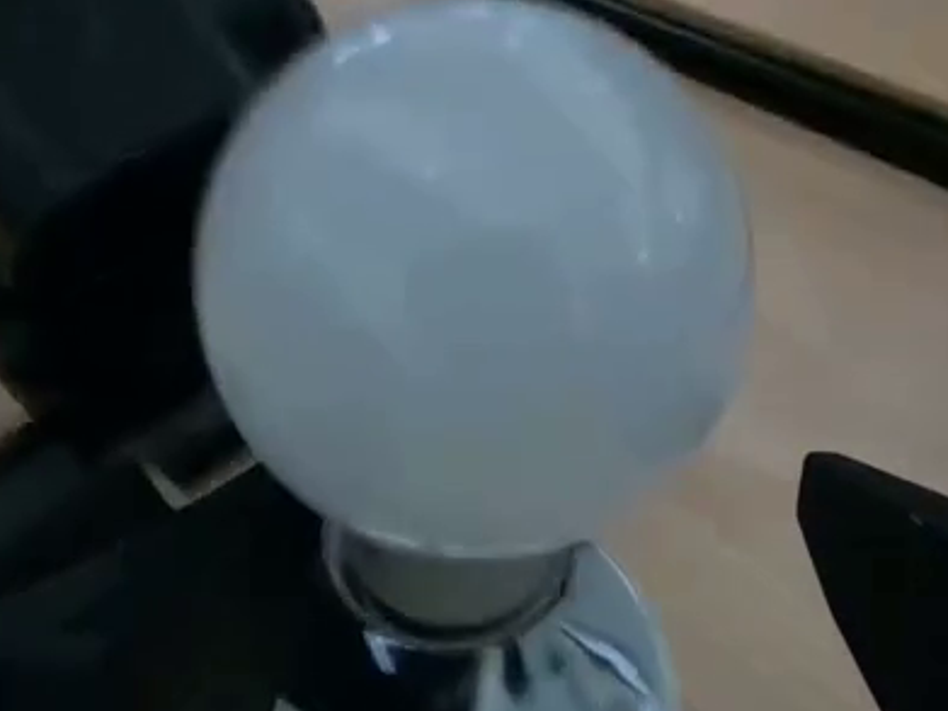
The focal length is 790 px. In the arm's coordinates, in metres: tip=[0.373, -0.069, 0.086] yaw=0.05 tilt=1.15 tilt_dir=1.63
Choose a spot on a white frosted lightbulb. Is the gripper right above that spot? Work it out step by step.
White frosted lightbulb: at (471, 285)
Where the gripper would land: (566, 473)
Offset right in the picture: about -0.012 m
Offset up in the picture: about -0.011 m, ignoring height (the point only appears above the landing spot because of the viewpoint)
Picture right, in the arm's axes = (cos(yaw), sin(yaw)) = (cos(0.05), sin(0.05)) = (0.999, 0.050)
Picture up, in the arm's axes = (-sin(yaw), cos(yaw)) = (-0.050, 0.999)
Move = offset right * picture right + offset up * picture up = -0.012 * (0.999, 0.050) + (-0.011) * (-0.050, 0.999) = (-0.011, -0.012) m
Target = tip + move = (0.373, -0.069) + (-0.011, -0.012) = (0.362, -0.081) m
Length of the move = sqrt((-0.011)^2 + (-0.012)^2) = 0.016 m
Lined up (within 0.02 m)? 0.016 < 0.02, so yes
